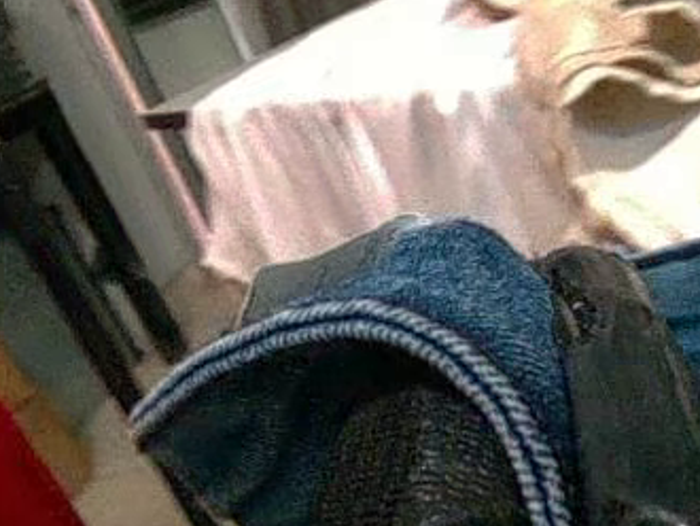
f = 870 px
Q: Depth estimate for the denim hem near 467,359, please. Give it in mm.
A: 64
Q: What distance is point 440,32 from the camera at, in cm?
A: 55.6
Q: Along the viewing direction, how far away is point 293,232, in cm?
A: 63.3
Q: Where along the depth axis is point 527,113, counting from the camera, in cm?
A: 39.3
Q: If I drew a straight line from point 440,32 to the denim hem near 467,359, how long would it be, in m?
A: 0.519
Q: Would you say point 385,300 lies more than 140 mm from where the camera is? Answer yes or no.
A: no
